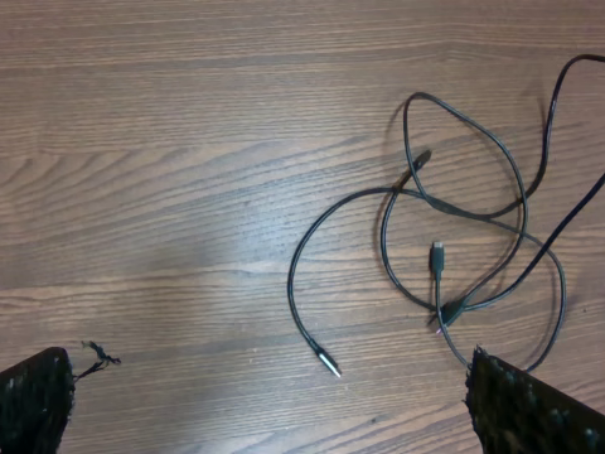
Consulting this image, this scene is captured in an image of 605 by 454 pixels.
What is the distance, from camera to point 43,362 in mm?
81

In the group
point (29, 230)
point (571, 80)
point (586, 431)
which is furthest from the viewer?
point (571, 80)

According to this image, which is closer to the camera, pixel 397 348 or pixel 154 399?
pixel 154 399

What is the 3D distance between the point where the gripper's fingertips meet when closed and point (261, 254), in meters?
0.313

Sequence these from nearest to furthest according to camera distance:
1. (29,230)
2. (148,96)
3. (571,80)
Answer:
(29,230)
(148,96)
(571,80)

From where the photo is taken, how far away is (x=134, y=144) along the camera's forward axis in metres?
0.394

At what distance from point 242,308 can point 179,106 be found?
21.2 cm

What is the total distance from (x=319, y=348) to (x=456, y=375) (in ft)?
0.486

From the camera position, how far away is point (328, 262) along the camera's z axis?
418 mm

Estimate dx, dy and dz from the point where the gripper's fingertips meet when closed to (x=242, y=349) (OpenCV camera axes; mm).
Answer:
(-51, 85, 298)

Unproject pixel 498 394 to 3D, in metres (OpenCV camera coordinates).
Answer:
(0.040, 0.034, 0.086)

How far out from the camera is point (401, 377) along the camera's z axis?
16.51 inches

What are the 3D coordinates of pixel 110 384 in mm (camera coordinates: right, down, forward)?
(-178, 145, 367)

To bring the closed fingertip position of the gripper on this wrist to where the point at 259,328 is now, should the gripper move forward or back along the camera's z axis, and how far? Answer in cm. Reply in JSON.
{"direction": "forward", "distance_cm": 30.3}

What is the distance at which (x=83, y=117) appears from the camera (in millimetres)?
388

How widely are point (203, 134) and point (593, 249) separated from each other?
44.6 centimetres

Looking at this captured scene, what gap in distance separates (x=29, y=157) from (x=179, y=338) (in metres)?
0.226

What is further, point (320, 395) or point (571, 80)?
point (571, 80)

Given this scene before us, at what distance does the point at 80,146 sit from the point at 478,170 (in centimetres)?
41.5

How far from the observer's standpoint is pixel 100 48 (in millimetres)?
398

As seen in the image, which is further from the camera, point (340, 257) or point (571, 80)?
point (571, 80)

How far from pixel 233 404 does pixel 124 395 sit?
0.102 metres

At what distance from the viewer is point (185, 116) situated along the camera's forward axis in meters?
0.407

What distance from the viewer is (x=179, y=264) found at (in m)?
0.390

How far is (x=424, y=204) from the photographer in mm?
444

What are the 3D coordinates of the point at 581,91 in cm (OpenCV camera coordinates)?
(32.5, -15.8, 49.7)

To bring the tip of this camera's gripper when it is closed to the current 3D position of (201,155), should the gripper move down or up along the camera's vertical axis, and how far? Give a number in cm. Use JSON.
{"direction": "up", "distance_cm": 10.5}
